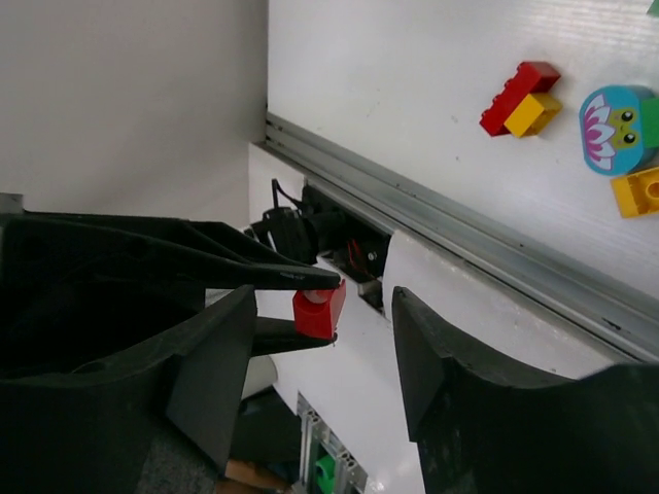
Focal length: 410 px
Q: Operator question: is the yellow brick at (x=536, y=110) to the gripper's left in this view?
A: Nope.
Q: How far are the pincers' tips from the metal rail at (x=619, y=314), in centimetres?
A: Approximately 31.9 centimetres.
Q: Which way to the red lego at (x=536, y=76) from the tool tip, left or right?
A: Right.
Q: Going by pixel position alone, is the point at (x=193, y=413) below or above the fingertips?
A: Below.
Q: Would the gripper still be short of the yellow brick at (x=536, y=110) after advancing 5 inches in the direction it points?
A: Yep.
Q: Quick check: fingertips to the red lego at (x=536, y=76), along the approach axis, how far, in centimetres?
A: Approximately 22.3 centimetres.
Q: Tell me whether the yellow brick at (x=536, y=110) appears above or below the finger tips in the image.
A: Above.
